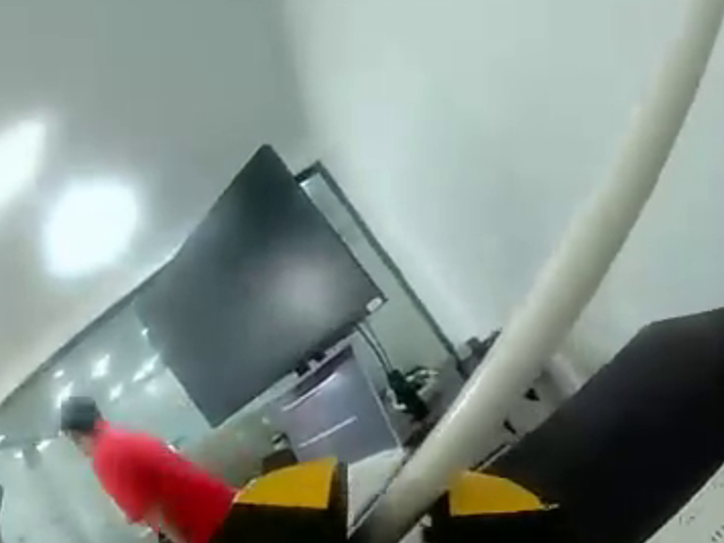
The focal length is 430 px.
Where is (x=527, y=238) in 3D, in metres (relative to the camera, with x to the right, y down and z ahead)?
(0.445, -0.088, 1.099)

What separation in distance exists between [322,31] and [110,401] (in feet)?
9.576

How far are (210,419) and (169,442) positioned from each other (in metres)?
2.153

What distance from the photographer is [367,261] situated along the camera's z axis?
112.32 inches

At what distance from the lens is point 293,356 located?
832mm

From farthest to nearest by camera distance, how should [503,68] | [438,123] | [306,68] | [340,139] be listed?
1. [340,139]
2. [306,68]
3. [438,123]
4. [503,68]

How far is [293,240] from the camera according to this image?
77.2 cm

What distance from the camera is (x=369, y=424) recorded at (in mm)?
799

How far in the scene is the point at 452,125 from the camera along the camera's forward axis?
1.091 meters

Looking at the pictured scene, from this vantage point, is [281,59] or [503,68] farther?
[281,59]

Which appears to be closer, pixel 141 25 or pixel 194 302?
pixel 194 302

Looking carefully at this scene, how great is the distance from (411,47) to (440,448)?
1.126m

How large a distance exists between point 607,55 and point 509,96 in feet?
0.992

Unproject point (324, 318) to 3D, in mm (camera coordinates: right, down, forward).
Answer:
(-69, 85, 778)

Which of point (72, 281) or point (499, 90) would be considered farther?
point (72, 281)

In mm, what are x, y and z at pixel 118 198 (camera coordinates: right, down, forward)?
(-1342, -398, 2081)

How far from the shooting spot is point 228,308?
88.4 centimetres

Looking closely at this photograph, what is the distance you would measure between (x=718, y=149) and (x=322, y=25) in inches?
55.39

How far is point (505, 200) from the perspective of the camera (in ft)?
3.571

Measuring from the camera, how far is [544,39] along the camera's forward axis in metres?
0.612

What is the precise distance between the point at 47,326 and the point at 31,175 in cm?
139.6

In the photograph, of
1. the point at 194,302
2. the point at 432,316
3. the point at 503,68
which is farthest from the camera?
the point at 432,316

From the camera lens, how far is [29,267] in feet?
6.493
